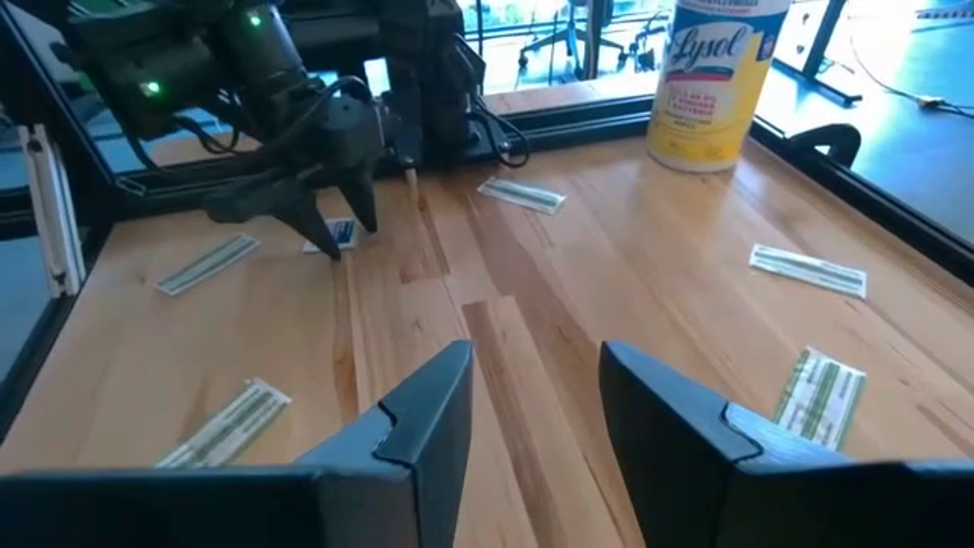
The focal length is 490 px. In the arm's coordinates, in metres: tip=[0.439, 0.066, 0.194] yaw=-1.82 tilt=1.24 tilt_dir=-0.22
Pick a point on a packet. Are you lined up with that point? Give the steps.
Packet: at (344, 233)
Going straight down, the gripper lands: below the picture
Gap right in the picture ~ -0.173 m
Gap up in the picture ~ 0.322 m
Picture right, in the arm's axes = (cos(yaw), sin(yaw)) = (cos(-1.82), sin(-1.82)) = (-0.247, -0.969)
Picture up, in the arm's axes = (-sin(yaw), cos(yaw)) = (0.969, -0.247)
Move = gap right * picture right + gap up * picture up = -0.173 * (-0.247, -0.969) + 0.322 * (0.969, -0.247) = (0.355, 0.088) m
New position = tip + move = (0.439, 0.066) + (0.355, 0.088) = (0.794, 0.154) m
Length of the move = sqrt(0.355**2 + 0.088**2) = 0.366 m
Lined up (within 0.02 m)? 0.366 >= 0.02, so no
